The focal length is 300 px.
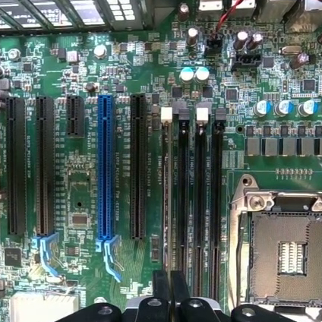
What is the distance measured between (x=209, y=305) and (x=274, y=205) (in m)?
0.103

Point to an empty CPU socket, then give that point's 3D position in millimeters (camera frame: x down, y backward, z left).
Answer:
(294, 243), at (51, -187, -82)

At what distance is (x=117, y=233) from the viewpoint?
0.194 meters

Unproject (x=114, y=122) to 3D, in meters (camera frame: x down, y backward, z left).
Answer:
(-0.025, -0.191, 0.030)

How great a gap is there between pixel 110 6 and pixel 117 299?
179 mm

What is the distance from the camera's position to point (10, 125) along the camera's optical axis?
186mm

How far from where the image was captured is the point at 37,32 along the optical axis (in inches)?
7.59

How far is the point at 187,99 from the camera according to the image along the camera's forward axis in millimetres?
190

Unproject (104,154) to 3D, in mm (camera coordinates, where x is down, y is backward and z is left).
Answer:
(-4, -186, 36)

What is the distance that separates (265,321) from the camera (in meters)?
0.090

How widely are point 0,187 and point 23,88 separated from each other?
0.226ft

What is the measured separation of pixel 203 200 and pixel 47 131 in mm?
109

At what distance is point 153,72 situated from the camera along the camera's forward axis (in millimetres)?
191

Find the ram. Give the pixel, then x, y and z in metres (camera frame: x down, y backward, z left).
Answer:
[166, 198], at (0.024, -0.187, -0.003)

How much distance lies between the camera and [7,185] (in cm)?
18.8

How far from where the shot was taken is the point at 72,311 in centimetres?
18.9
